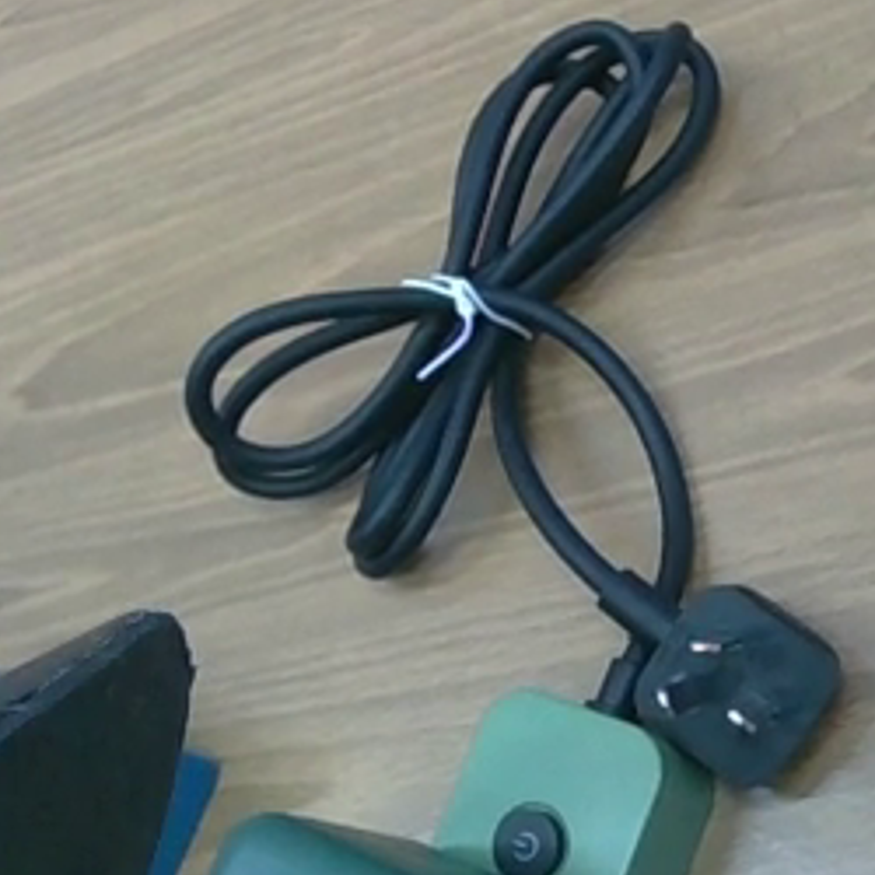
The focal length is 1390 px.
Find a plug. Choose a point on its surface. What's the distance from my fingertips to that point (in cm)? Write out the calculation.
Where the fingertips would meet: at (581, 637), depth ≈ 14.9 cm
Plug: at (743, 677), depth ≈ 28.1 cm
Ahead = object depth - fingertip depth = 28.1 - 14.9 = 13.2 cm
Right of the fingertips ≈ 2.8 cm
Down from the fingertips ≈ 2.5 cm
Straight-line distance = √(ahead² + right² + down²) = √(13.2² + 2.8² + 2.5²) = 13.7 cm
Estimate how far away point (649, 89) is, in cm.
34.8
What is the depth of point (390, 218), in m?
0.407
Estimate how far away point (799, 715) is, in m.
0.280
